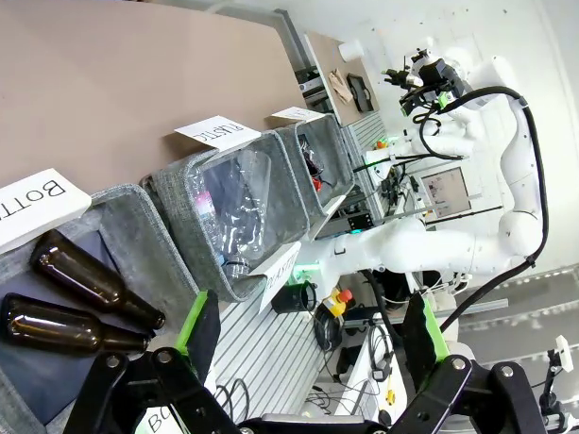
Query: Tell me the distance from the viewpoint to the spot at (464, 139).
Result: 1.75 m
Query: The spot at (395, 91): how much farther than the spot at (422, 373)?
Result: 2.88 m
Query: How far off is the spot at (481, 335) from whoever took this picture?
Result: 3.07 m
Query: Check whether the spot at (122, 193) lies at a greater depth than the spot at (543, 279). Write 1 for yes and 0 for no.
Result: 0
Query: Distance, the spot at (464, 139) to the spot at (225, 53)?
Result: 1.54 m
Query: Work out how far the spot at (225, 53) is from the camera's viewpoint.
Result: 0.74 m
